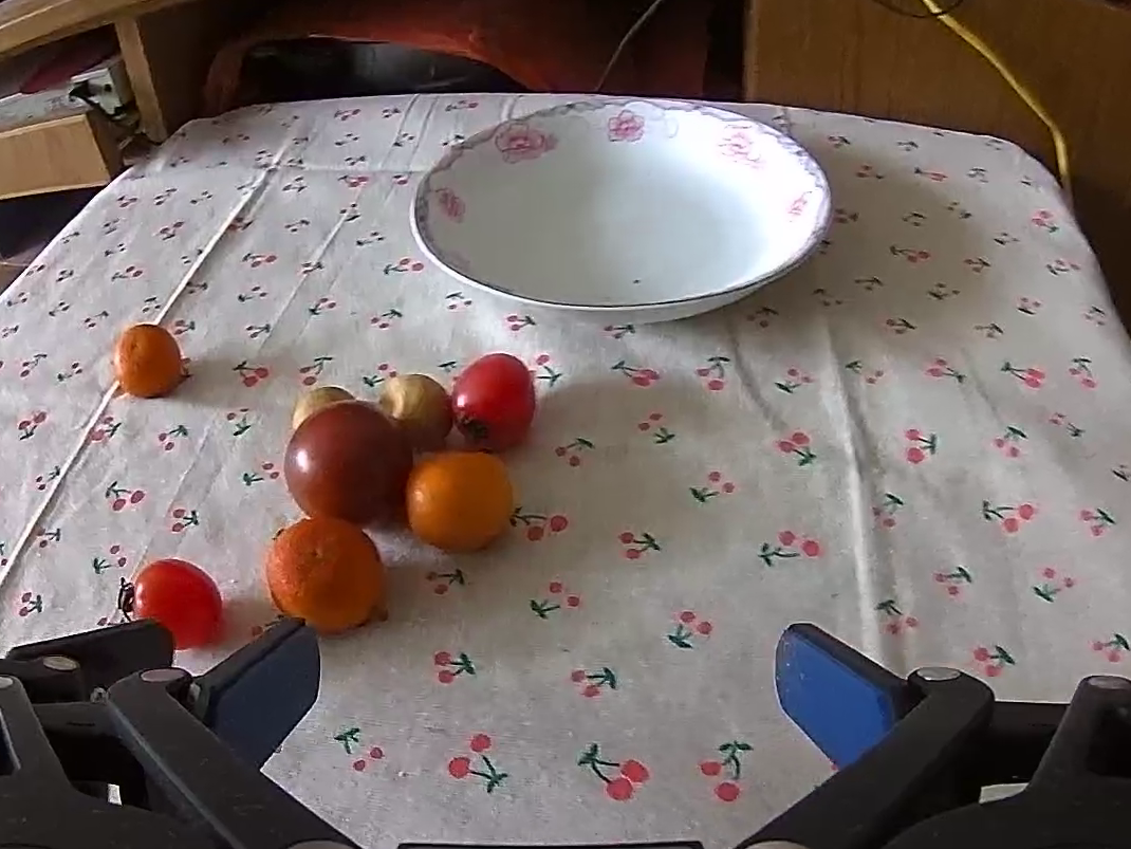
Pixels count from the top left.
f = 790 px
To place the white flowered plate @ (617, 208) at the tan round fruit @ (412, 399), which direction across the image would it travel, left or right?
A: right B: left
B

The white flowered plate @ (617, 208) remains still. In the picture, must the tan round fruit @ (412, 399) travel down or up to get to it?
A: down B: up
B

Is the red tomato @ (495, 404) narrow enough for the jaws at an opening of 6.5 cm?
A: Yes B: No
A

Down or up in the picture: which way must the red tomato @ (495, 404) go to end up at the white flowered plate @ (617, 208)?
A: up B: down
A

